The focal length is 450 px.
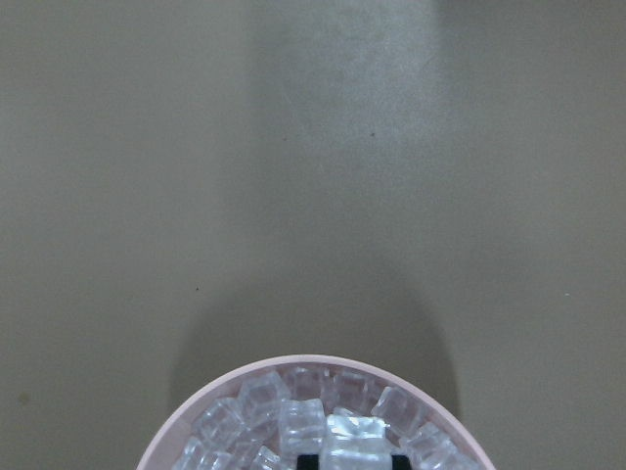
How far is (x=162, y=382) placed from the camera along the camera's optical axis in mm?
336

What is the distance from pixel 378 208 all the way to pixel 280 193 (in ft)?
0.24

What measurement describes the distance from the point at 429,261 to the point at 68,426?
0.30m

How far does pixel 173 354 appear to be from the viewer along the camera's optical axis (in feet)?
1.11

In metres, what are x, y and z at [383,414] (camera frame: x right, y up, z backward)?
(0.039, -0.102, -0.254)

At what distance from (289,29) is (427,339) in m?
0.26

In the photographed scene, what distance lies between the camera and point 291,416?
0.859 feet

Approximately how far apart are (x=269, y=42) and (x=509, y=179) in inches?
8.23

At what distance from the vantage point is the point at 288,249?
0.34 meters

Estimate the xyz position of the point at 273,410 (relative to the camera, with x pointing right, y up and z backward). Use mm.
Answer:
(-24, -103, -264)

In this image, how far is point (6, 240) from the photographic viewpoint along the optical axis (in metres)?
0.37

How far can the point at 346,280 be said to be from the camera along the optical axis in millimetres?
326

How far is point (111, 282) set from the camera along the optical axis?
13.80 inches

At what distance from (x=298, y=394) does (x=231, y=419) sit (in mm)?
43

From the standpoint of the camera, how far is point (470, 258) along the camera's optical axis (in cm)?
31.6

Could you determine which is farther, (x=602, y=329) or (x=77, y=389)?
(x=77, y=389)

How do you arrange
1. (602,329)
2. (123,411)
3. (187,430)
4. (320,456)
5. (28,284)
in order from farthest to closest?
1. (28,284)
2. (123,411)
3. (602,329)
4. (187,430)
5. (320,456)

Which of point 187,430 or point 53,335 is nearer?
point 187,430

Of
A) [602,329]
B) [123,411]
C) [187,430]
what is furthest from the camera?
[123,411]

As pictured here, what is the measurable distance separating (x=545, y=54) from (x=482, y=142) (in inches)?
3.10

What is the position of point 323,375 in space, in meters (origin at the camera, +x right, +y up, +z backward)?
(0.005, -0.081, -0.257)

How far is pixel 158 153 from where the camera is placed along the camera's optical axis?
35.7 centimetres

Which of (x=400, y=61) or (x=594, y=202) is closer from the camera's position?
(x=594, y=202)
